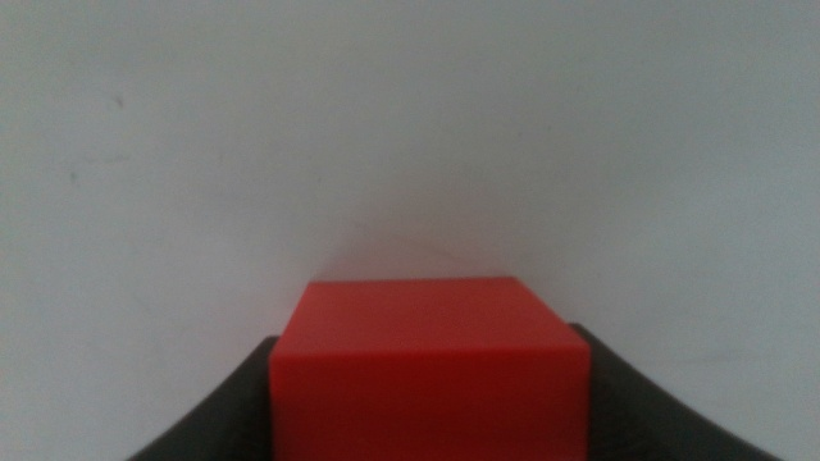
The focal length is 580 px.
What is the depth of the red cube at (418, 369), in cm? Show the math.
Actual span ≈ 5.3 cm
Opposite edges: (270, 369), (588, 369)
Span in the image = 588 - 270 = 318 px
Depth = focal length * actual span / span in the image = 580 * 5.3 / 318 = 9.7 cm
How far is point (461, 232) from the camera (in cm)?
13.8
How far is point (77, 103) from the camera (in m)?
0.129
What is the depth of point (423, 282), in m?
0.136
